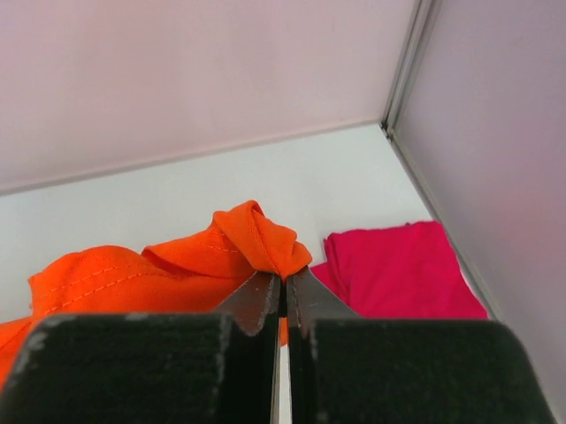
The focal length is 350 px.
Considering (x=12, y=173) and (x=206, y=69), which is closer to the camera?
(x=206, y=69)

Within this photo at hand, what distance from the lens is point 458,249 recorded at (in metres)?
0.621

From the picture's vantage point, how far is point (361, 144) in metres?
0.714

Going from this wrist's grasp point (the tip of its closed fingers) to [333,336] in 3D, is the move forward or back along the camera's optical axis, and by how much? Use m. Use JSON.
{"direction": "back", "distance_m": 0.116}

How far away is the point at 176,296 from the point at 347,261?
0.419 meters

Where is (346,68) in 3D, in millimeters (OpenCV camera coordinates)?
(110, -271, 639)

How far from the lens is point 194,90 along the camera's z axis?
0.599m

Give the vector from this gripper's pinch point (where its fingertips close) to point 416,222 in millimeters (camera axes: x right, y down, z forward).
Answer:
(213, -4, 413)

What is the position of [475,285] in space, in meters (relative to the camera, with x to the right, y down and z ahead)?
(0.316, 0.120, 0.576)

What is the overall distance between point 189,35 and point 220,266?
501 mm

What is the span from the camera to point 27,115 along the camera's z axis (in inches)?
22.00

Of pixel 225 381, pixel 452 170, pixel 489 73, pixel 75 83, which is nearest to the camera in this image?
pixel 225 381

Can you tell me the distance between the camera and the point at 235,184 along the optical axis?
26.07 inches

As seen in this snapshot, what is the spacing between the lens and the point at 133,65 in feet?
1.765

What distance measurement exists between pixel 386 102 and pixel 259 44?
12.22 inches

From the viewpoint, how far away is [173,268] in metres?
0.140

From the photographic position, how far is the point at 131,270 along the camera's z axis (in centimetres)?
13.5

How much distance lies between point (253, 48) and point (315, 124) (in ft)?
0.721

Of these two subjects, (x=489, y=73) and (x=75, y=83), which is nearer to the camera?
(x=489, y=73)

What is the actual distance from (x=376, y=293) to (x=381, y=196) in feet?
0.694

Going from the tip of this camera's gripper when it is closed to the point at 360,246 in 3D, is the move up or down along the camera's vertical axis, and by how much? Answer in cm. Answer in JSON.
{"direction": "down", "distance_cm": 3.4}

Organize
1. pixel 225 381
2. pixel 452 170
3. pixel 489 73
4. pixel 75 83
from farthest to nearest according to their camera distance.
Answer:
pixel 452 170
pixel 75 83
pixel 489 73
pixel 225 381

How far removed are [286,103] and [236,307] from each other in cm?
63.4

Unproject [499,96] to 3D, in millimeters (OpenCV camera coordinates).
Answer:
(291, -162, 469)

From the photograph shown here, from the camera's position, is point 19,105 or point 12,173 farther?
point 12,173

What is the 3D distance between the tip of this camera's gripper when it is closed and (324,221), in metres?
0.467

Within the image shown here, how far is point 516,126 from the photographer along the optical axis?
454mm
